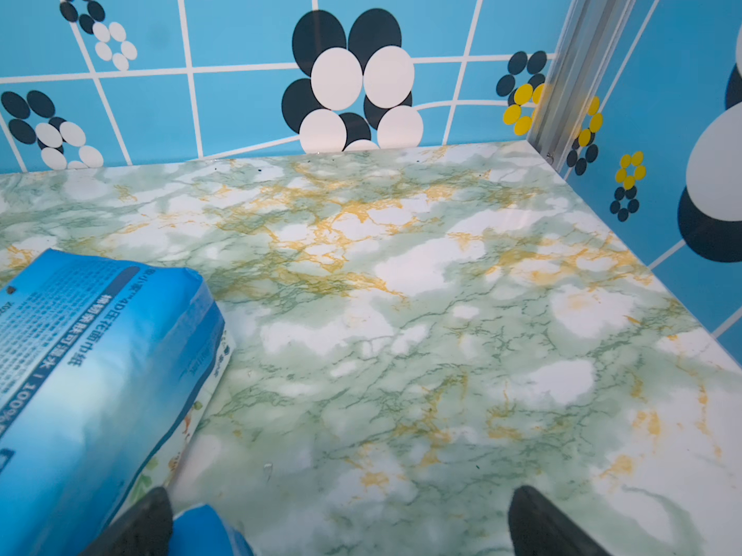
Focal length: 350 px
Operator: Please estimate how far the blue-and-white pack at (36, 425) lies ahead of the gripper tips along its pointing axis.
Robot: 2.4 cm
Operator: If I wanted my jaws lined up with the blue-and-white pack at (36, 425), how far would I slide sideways?
Robot: Left 9.9 cm
